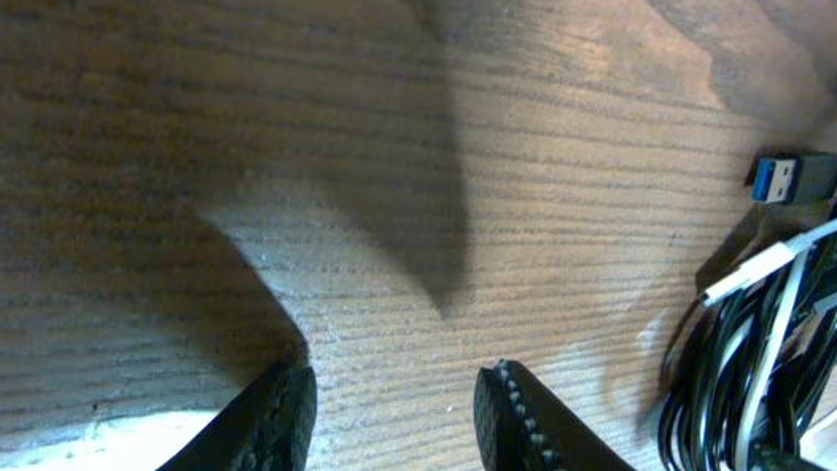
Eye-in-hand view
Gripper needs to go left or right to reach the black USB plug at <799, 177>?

right

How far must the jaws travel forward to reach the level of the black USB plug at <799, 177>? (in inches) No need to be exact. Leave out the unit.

3

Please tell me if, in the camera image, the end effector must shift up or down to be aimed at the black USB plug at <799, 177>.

up

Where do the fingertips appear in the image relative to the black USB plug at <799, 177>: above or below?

below

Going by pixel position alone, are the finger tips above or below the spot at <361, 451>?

above

